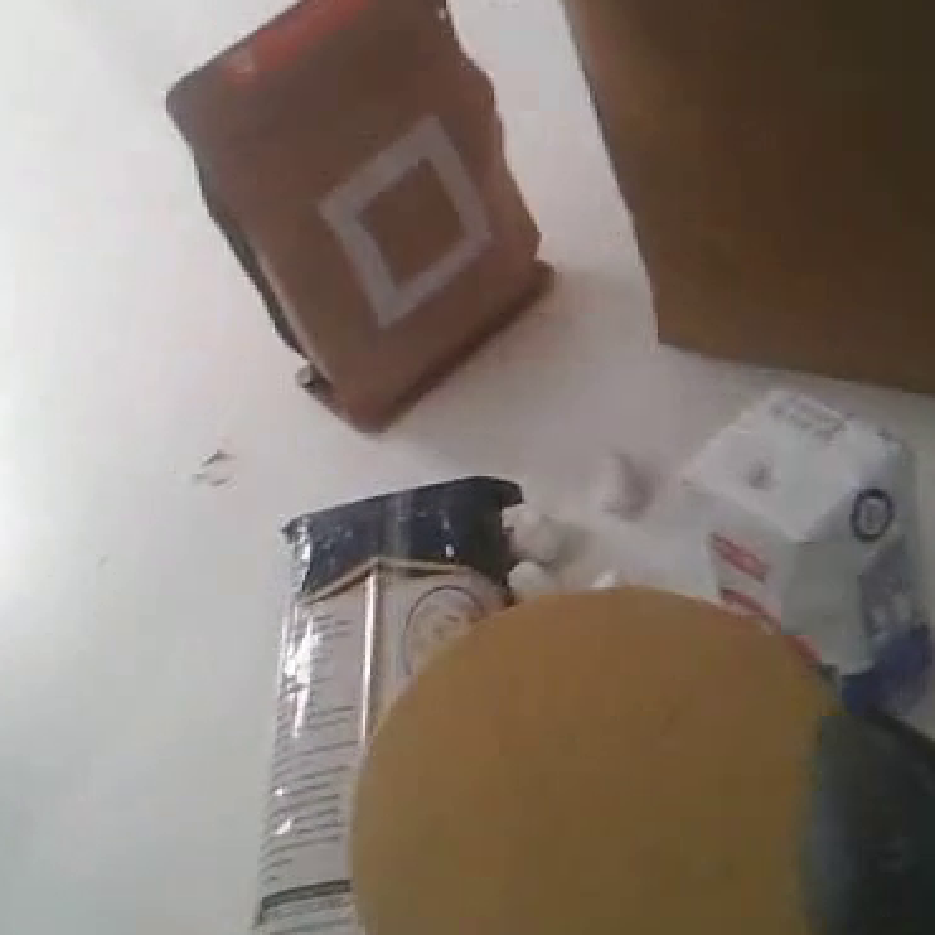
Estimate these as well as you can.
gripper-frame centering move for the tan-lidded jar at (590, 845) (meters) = right: 0.045 / down: 0.063
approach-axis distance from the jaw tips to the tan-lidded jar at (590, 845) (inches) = 2.9
